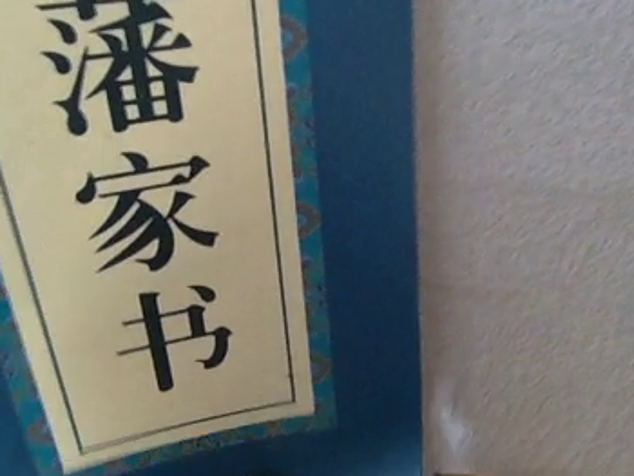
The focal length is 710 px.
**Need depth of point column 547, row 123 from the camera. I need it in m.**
From the lens, point column 547, row 123 is about 0.074 metres away.

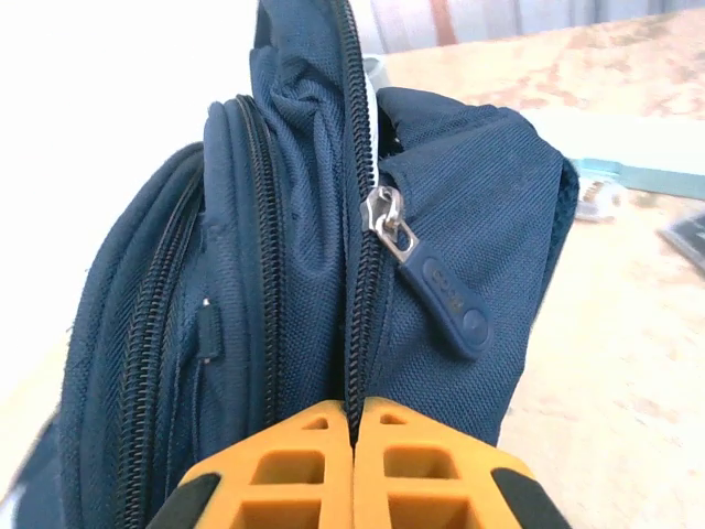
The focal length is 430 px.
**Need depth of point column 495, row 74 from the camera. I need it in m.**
From the lens, point column 495, row 74 is about 0.552 metres away.

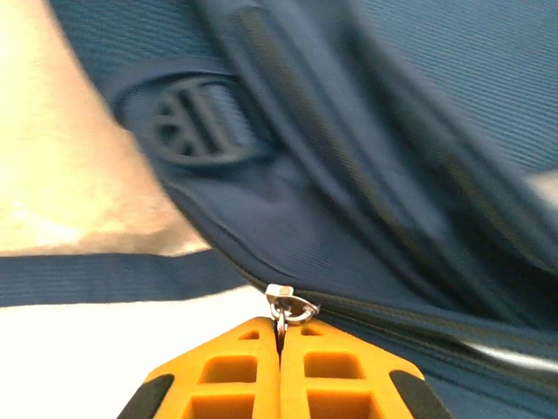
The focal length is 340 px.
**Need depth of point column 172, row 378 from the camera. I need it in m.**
From the lens, point column 172, row 378 is about 0.063 metres away.

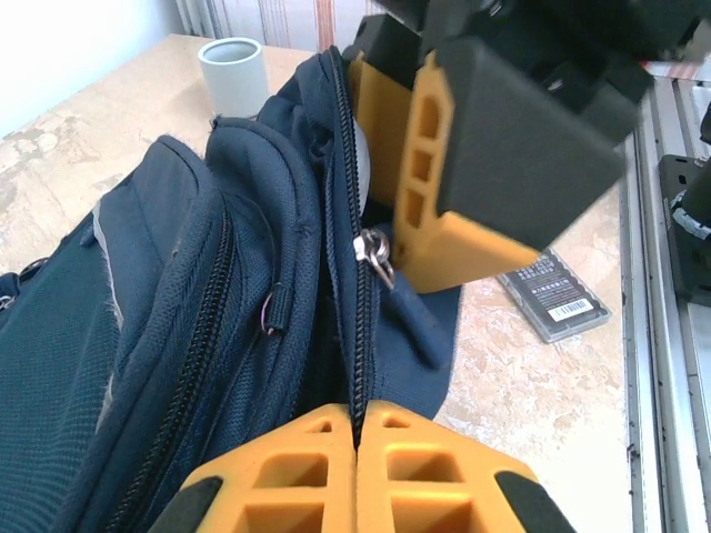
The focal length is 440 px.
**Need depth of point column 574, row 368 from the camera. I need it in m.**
From the lens, point column 574, row 368 is about 0.305 metres away.

